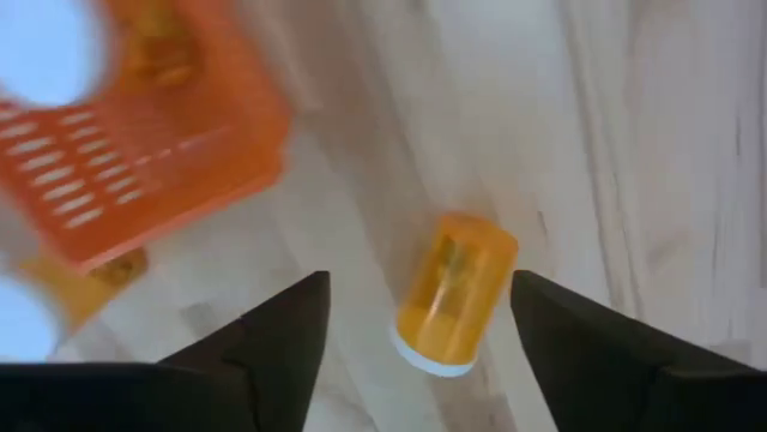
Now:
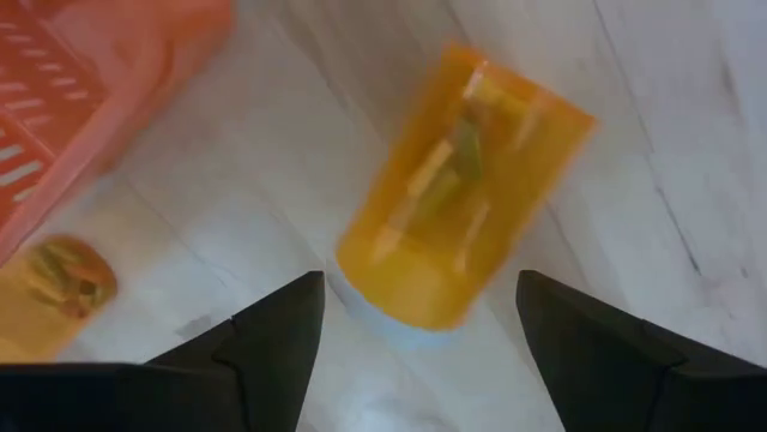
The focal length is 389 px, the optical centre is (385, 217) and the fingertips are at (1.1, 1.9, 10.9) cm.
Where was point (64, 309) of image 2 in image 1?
[106, 276]
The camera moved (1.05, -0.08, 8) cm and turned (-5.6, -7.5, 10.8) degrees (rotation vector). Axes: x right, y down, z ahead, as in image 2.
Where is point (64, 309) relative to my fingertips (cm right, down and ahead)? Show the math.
In image 1: (106, 276)
Lens distortion: small
Without the rotation = (106, 276) rotated by (5.6, 7.5, -10.8) degrees = (191, 277)
Disparity in x = 191 − 64 = 127 px
Pixels from centre = 191 − 385 = -194 px
Depth = (focal length × move right − pixels from centre × move ahead) ÷ disparity = (389 × 1.05 − (-194) × 8) ÷ 127 = (408.45 − (-1552)) ÷ 127 = 1960.45 ÷ 127 = 15.4 cm
Right of the camera ≈ -12.9 cm
Down from the camera ≈ 3.7 cm
Offset = (right, down, depth) − fingertips = (-12.9, 3.7, 15.4) − (1.1, 1.9, 10.9) = (-14.0, 1.8, 4.5) cm
Would closing now pinch that exact spot? no
